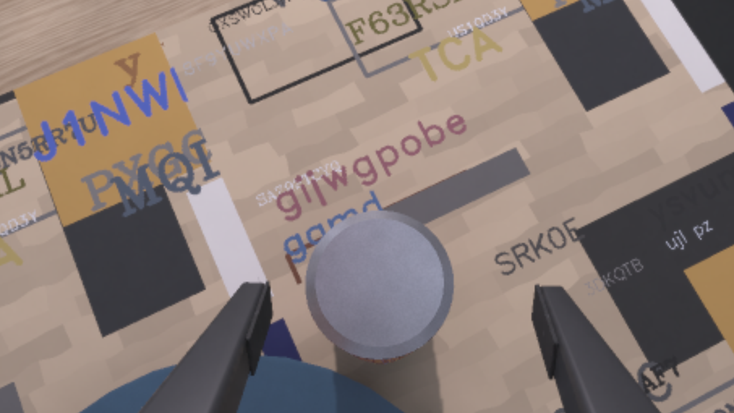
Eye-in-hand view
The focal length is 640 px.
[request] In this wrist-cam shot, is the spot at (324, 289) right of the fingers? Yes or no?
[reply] No.
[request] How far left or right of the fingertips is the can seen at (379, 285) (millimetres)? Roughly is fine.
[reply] 8 left
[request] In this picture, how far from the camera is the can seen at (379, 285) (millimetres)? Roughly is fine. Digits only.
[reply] 222
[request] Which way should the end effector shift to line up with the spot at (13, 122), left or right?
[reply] left
